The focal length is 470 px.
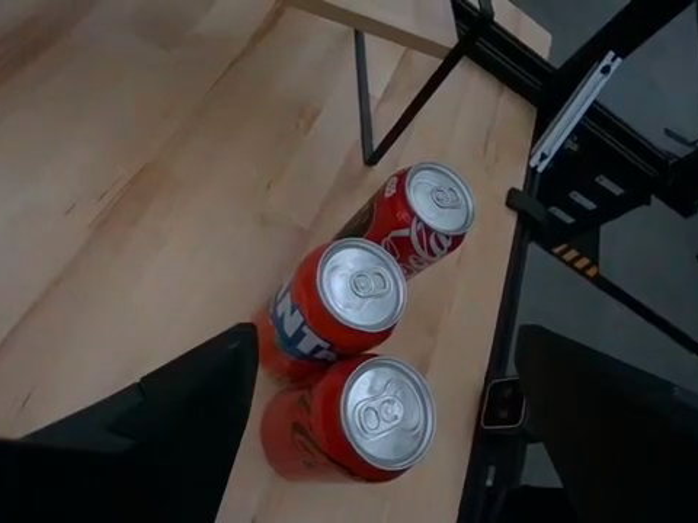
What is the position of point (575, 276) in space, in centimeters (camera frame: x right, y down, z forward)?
(89.8, 6.1, 187.0)

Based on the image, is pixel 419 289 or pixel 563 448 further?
pixel 419 289

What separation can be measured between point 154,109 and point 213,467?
36.7cm

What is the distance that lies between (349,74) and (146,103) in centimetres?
21.4

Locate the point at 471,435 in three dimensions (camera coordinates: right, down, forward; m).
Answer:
(0.102, 0.145, 0.391)

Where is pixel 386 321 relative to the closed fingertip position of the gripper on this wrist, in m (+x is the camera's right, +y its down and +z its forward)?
(0.010, 0.012, 0.143)

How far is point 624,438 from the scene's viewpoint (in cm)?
7.1

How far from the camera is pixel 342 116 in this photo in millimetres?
469

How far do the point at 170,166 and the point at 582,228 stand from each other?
2.096ft

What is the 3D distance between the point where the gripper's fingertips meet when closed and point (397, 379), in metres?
0.140

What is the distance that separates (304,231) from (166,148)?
0.419 feet

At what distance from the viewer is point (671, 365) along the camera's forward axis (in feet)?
6.277

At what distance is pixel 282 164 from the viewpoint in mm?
415

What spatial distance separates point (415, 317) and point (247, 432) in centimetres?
17.2

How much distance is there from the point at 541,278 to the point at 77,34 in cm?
170.7

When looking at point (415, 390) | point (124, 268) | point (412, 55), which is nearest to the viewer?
point (415, 390)

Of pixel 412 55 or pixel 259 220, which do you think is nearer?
pixel 259 220

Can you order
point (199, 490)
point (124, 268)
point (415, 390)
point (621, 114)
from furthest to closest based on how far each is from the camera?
point (621, 114) → point (124, 268) → point (415, 390) → point (199, 490)

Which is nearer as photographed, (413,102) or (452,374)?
(413,102)

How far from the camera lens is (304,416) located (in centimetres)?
24.6

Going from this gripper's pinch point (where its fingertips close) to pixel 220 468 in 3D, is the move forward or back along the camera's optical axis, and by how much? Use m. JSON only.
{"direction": "back", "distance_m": 0.025}

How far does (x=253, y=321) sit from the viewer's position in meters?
0.347

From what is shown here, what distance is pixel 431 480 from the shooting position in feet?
1.182

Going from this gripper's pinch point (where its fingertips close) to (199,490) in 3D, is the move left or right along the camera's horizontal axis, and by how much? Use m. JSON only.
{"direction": "left", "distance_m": 0.034}

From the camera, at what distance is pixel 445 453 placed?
375 mm

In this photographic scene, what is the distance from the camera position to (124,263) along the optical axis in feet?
1.066

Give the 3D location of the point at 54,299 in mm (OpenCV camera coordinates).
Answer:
(-188, 25, 297)
